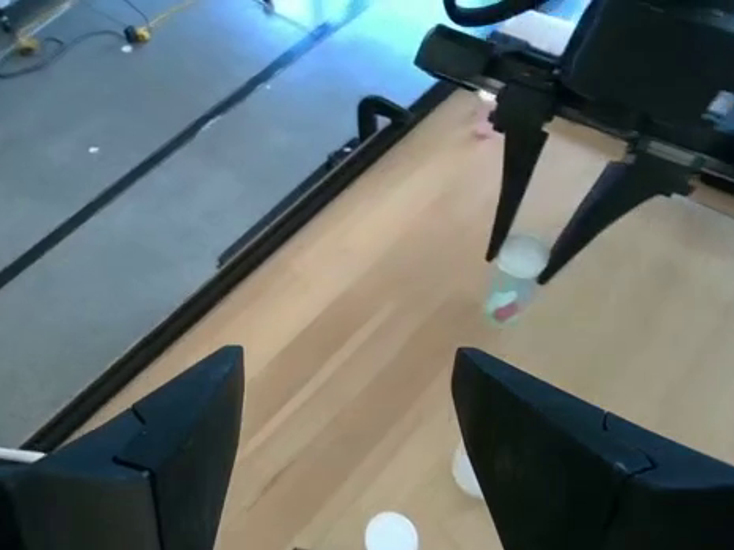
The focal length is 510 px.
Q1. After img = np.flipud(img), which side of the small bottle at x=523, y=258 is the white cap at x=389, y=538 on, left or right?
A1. Left

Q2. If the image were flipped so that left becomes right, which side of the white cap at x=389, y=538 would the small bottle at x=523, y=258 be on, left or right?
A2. Left

